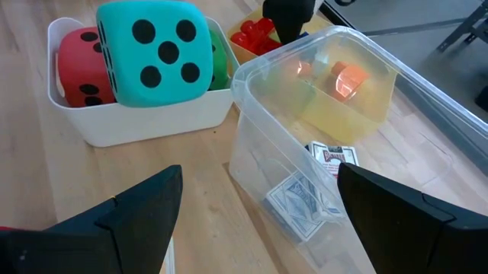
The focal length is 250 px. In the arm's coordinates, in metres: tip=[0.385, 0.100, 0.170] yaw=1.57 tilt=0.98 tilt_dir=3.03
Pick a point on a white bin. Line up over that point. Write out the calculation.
White bin: at (145, 120)
Spot straight below the gripper: (225, 252)
Gap right in the picture ≈ -0.097 m
Gap up in the picture ≈ 0.118 m
Picture right, in the arm's axes = (cos(yaw), sin(yaw)) = (cos(1.57), sin(1.57)) = (0.001, 1.000)
Picture up, in the arm's axes = (-sin(yaw), cos(yaw)) = (-1.000, 0.001)
Move = gap right × picture right + gap up × picture up = -0.097 × (0.001, 1.000) + 0.118 × (-1.000, 0.001) = (-0.118, -0.097) m
Goal = tip + move = (0.385, 0.100) + (-0.118, -0.097) = (0.267, 0.003) m
Distance to move = √((-0.118)² + (-0.097)²) = 0.153 m
Lined up before moving (within 0.02 m)? 0.153 ≥ 0.02, so no
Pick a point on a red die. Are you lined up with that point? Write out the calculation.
Red die: at (77, 68)
Spot straight below the gripper: (225, 252)
Gap right in the picture ≈ -0.160 m
Gap up in the picture ≈ 0.142 m
Picture right, in the arm's axes = (cos(yaw), sin(yaw)) = (cos(1.57), sin(1.57)) = (0.001, 1.000)
Picture up, in the arm's axes = (-sin(yaw), cos(yaw)) = (-1.000, 0.001)
Move = gap right × picture right + gap up × picture up = -0.160 × (0.001, 1.000) + 0.142 × (-1.000, 0.001) = (-0.142, -0.160) m
Goal = tip + move = (0.385, 0.100) + (-0.142, -0.160) = (0.243, -0.060) m
Distance to move = √((-0.142)² + (-0.160)²) = 0.214 m
Lined up (within 0.02 m)? 0.214 ≥ 0.02, so no
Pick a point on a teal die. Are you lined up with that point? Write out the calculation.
Teal die: at (155, 46)
Spot straight below the gripper: (225, 252)
Gap right in the picture ≈ -0.073 m
Gap up in the picture ≈ 0.114 m
Picture right, in the arm's axes = (cos(yaw), sin(yaw)) = (cos(1.57), sin(1.57)) = (0.001, 1.000)
Picture up, in the arm's axes = (-sin(yaw), cos(yaw)) = (-1.000, 0.001)
Move = gap right × picture right + gap up × picture up = -0.073 × (0.001, 1.000) + 0.114 × (-1.000, 0.001) = (-0.114, -0.073) m
Goal = tip + move = (0.385, 0.100) + (-0.114, -0.073) = (0.271, 0.027) m
Distance to move = √((-0.114)² + (-0.073)²) = 0.135 m
Lined up (within 0.02 m)? 0.135 ≥ 0.02, so no
